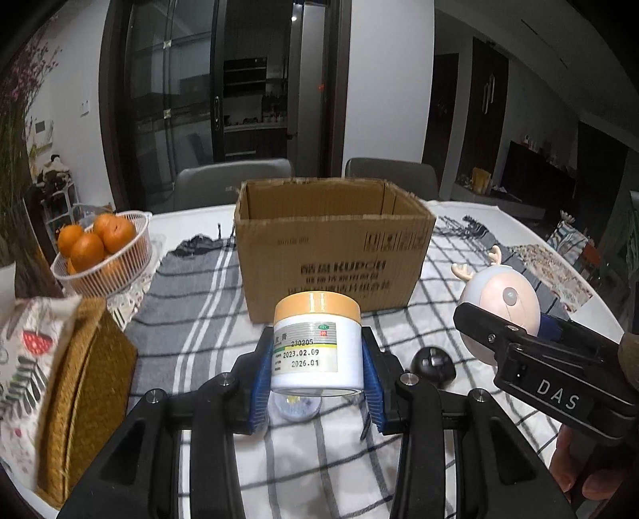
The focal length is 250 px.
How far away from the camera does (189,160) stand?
51.70 inches

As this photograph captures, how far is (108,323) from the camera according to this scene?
204 millimetres

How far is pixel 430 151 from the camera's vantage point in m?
2.792

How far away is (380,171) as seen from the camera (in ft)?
2.462

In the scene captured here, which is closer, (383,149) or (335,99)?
(335,99)

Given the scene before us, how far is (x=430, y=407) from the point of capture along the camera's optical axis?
6.0 cm

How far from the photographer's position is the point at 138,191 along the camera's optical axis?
132.6 centimetres

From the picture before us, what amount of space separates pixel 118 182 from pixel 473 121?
3.417 meters

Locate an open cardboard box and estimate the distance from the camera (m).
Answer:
(331, 256), 0.270 m

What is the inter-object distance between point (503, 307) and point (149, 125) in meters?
1.798

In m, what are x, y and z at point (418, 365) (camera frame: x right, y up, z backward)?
(0.118, -0.109, -0.252)

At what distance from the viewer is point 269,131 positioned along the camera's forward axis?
9.338ft

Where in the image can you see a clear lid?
(296, 405)

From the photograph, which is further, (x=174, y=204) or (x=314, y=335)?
(x=174, y=204)

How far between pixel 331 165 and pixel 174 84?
1.156m

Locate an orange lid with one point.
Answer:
(317, 304)

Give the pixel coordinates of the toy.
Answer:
(501, 308)

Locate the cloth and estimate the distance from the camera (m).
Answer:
(192, 311), 0.330 m

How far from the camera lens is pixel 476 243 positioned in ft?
1.784

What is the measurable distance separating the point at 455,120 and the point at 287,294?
314.9cm

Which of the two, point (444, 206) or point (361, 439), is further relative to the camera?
point (444, 206)

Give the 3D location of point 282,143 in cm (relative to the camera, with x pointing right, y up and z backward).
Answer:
(-46.6, 172.3, -297.7)
